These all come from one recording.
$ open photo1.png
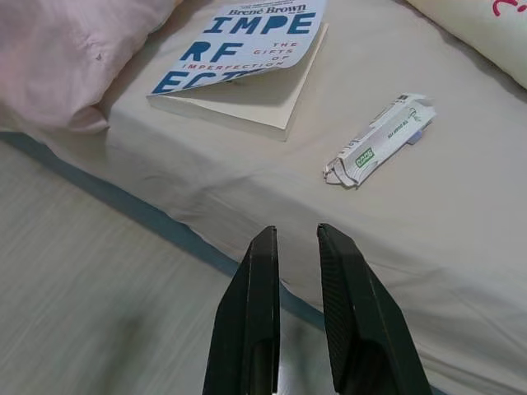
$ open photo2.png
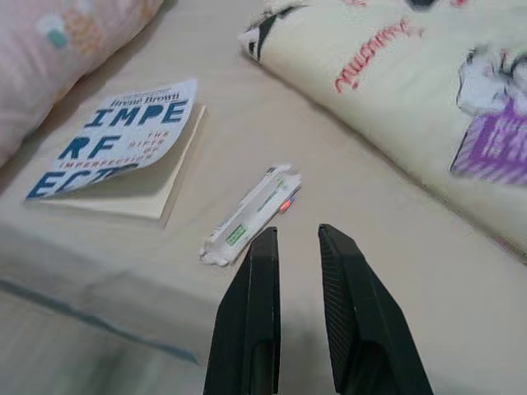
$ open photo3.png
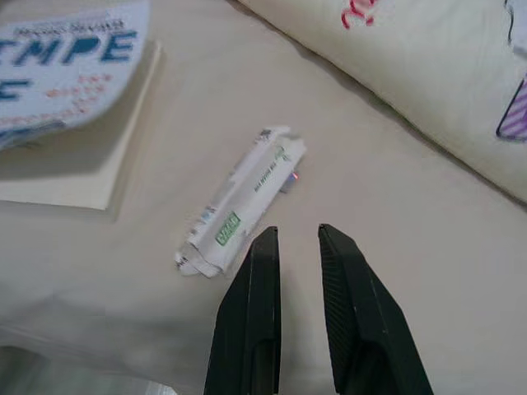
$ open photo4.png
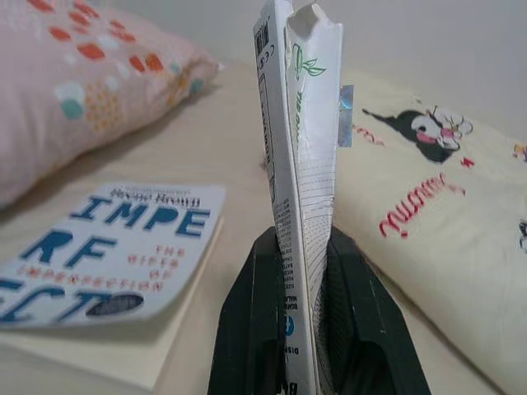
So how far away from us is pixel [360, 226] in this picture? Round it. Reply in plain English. Estimated at 37 centimeters.
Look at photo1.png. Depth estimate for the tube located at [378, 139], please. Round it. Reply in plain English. Approximately 30 centimeters.
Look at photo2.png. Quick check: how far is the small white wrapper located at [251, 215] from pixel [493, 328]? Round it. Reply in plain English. Roughly 23 centimeters in a straight line.
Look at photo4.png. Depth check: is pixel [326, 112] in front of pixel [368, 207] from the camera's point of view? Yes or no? Yes
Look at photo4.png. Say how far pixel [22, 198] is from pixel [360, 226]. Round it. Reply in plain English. I'd say 34 centimeters.
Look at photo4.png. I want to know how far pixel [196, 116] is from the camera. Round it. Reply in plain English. Pixel [196, 116] sits about 58 centimeters away.
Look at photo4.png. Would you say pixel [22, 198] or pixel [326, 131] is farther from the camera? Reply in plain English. The farther one is pixel [22, 198].
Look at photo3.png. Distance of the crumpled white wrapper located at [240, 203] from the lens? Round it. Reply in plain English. Around 22 centimeters.
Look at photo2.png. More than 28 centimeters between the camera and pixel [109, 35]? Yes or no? Yes
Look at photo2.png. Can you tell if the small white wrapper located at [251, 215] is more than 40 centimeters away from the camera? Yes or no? No
